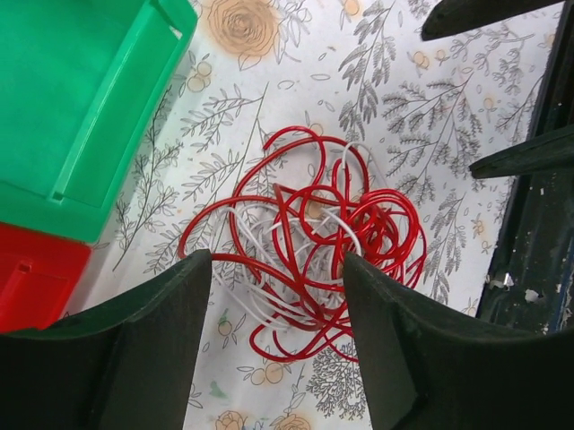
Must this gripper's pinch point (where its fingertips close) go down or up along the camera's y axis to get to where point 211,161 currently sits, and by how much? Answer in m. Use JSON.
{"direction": "up", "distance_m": 0.050}

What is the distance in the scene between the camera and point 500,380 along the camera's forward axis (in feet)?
0.163

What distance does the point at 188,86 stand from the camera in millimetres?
197

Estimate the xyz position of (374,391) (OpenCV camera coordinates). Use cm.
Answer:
(2.7, 5.0, 10.2)

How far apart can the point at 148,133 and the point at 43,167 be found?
0.175 feet

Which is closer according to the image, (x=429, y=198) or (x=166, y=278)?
(x=166, y=278)

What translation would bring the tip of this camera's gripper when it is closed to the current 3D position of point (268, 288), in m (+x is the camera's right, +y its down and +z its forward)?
(-0.005, 0.023, 0.060)

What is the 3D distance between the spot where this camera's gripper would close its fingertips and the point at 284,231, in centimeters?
4.7

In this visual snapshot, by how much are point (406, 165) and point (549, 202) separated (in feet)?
0.484

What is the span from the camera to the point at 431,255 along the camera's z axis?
0.815 feet

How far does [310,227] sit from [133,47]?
0.128 metres

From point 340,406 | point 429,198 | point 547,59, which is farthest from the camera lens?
point 547,59

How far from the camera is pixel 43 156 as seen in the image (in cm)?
17.2

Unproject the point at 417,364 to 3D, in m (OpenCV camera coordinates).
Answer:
(0.028, 0.030, 0.071)

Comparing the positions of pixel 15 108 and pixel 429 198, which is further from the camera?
pixel 429 198

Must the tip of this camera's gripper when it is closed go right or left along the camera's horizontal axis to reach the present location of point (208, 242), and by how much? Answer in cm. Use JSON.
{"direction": "left", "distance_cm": 3.9}

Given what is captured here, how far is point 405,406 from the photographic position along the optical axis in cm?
7.7

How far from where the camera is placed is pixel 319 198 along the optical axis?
21.9 cm

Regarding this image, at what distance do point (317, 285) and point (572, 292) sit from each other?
246 mm

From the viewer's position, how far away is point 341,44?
0.228 m

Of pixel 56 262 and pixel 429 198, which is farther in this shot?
pixel 429 198

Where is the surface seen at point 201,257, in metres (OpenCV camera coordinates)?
(-0.030, 0.015, 0.132)

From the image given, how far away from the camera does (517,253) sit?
280 millimetres

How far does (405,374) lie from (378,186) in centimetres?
17.2

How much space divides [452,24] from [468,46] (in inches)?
7.11

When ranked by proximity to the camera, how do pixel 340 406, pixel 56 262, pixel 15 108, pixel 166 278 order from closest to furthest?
pixel 166 278 → pixel 56 262 → pixel 15 108 → pixel 340 406

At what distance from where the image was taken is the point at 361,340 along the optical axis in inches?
4.57
